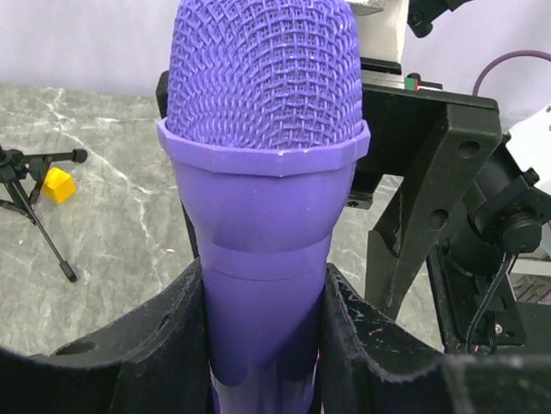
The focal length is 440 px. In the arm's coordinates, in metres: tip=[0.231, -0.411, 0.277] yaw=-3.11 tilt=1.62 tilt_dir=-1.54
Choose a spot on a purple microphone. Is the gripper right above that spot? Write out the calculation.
Purple microphone: pixel (263, 131)
Where the gripper would land: (270, 270)
Gap right in the picture ≈ -0.005 m
Gap up in the picture ≈ -0.016 m (as if seen from straight overhead; perspective puts the point's pixel above the landing spot)
Picture right, in the arm's axes = (cos(yaw), sin(yaw)) = (cos(-3.11), sin(-3.11)) = (-1.000, -0.032)
Picture up, in the arm's axes = (-sin(yaw), cos(yaw)) = (0.032, -1.000)
Move = gap right * picture right + gap up * picture up = -0.005 * (-1.000, -0.032) + (-0.016) * (0.032, -1.000) = (0.004, 0.016) m
New position = tip + move = (0.231, -0.411) + (0.004, 0.016) = (0.235, -0.395) m
Length of the move = sqrt(0.004^2 + 0.016^2) = 0.016 m
Lined up (within 0.02 m)? 0.016 < 0.02, so yes
